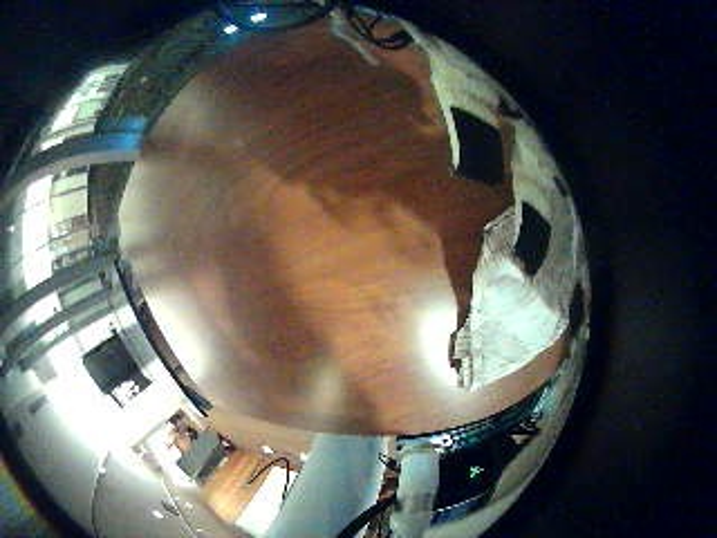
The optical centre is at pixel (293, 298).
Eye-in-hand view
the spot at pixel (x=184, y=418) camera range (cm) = 450.3
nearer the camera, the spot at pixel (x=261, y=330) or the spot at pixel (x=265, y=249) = spot at pixel (x=265, y=249)
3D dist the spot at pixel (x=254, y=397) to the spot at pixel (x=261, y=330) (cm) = 16.8
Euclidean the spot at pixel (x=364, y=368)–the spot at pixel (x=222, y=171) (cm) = 24.7
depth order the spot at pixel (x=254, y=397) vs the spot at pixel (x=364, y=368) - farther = spot at pixel (x=254, y=397)
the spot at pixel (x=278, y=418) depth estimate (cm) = 27.5
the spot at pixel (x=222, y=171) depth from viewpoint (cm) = 13.6
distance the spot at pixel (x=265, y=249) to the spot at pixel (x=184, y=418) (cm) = 720.2
